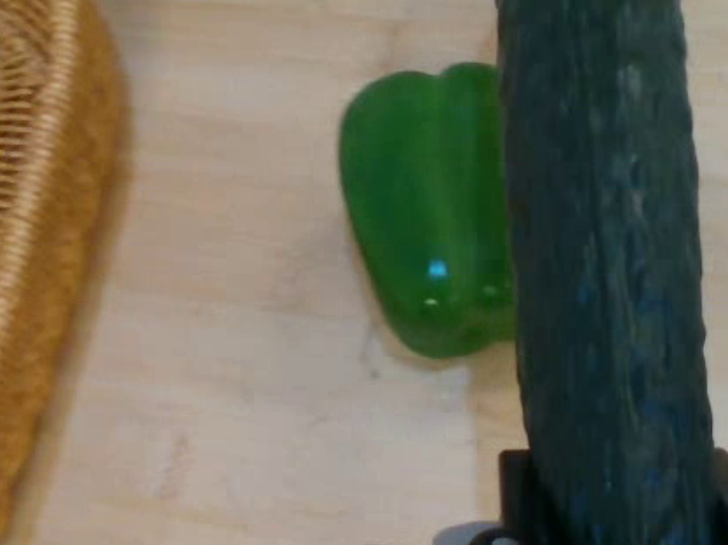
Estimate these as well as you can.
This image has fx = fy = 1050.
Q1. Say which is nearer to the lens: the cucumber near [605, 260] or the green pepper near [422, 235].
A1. the cucumber

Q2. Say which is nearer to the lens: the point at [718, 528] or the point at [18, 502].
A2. the point at [718, 528]

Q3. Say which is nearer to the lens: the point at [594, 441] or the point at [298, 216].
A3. the point at [594, 441]

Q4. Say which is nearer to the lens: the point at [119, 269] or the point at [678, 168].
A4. the point at [678, 168]

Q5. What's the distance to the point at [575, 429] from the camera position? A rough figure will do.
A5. approx. 146 mm

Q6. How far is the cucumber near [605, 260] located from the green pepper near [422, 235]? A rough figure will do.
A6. approx. 157 mm

